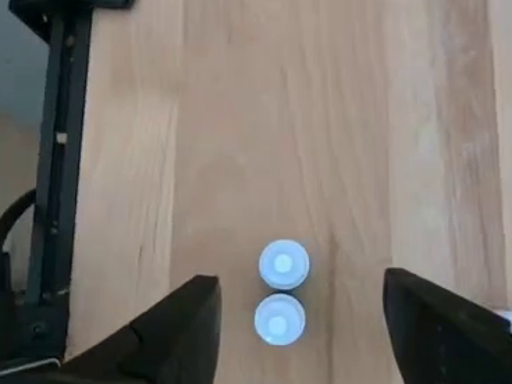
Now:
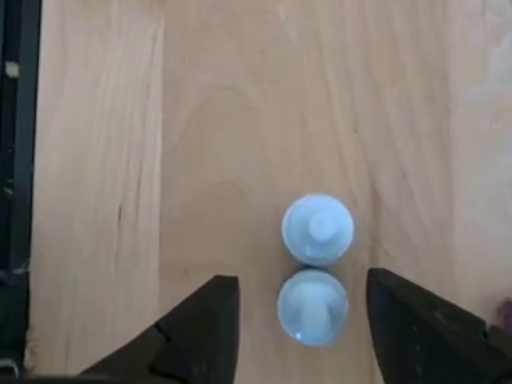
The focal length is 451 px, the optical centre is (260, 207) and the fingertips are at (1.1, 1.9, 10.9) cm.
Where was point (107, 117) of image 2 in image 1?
[133, 176]
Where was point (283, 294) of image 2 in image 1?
[258, 310]
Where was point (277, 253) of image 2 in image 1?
[255, 281]
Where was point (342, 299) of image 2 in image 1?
[301, 314]
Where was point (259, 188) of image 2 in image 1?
[244, 233]
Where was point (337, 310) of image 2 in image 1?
[295, 320]
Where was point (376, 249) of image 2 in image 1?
[332, 278]
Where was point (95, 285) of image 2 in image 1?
[119, 305]
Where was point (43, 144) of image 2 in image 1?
[83, 195]
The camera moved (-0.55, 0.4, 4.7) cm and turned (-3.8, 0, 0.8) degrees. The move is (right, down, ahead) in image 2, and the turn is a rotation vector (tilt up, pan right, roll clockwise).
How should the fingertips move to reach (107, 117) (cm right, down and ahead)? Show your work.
In image 1: (133, 176)
Lens distortion: small
With the camera's turn undone = (133, 176) rotated by (3.8, 0, -0.8) degrees = (132, 148)
Disparity in y = 148 - 117 = 31 px
Pixels from centre = 148 - 207 = -59 px
Depth = (focal length * move down - pixels from centre * move ahead) / disparity = (451 * 0.4 - (-59) * 4.7) / 31 = (180.4 - (-277.3)) / 31 = 457.7 / 31 = 14.8 cm
Right of the camera = (x - centre x) * depth / focal length = (107 - 260) * 14.8 / 451 = -5.0 cm
Down from the camera = (y - centre y) * depth / focal length = (117 - 207) * 14.8 / 451 = -3.0 cm
Offset = (right, down, depth) - fingertips = (-5.0, -3.0, 14.8) - (1.1, 1.9, 10.9) = (-6.1, -4.9, 3.9) cm
Between the fingers? no
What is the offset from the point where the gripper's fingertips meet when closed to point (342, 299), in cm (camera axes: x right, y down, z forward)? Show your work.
In image 1: (301, 314)
Lens distortion: small
With the camera's turn undone = (301, 314) rotated by (3.8, 0, -0.8) degrees = (302, 282)
Disparity in x = 302 - 342 = -40 px
Pixels from centre = 302 - 260 = 42 px
Depth = (focal length * move right - pixels from centre * move ahead) / disparity = (451 * (-0.55) - 42 * 4.7) / (-40) = (-248.05 - 197.4) / (-40) = -445.45 / (-40) = 11.1 cm
Right of the camera = (x - centre x) * depth / focal length = (342 - 260) * 11.1 / 451 = 2.0 cm
Down from the camera = (y - centre y) * depth / focal length = (299 - 207) * 11.1 / 451 = 2.3 cm
Offset = (right, down, depth) - fingertips = (2.0, 2.3, 11.1) - (1.1, 1.9, 10.9) = (0.9, 0.4, 0.2) cm
Between the fingers? yes
